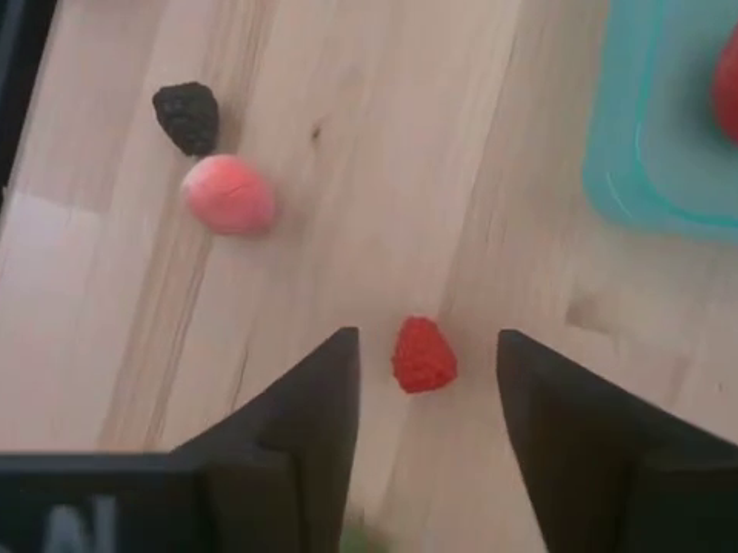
The point at 134,500 and the small red berry @ 423,355 are 142 millimetres apart.
As the crow flies, the point at 512,398 to the box @ 618,185 is 118 millimetres.
Measured from the camera, the point at 558,234 is 184 millimetres away.
The box @ 618,185 appears at a camera distance of 182 millimetres.
The z-distance from the camera to the small red berry @ 423,355 is 172 millimetres.
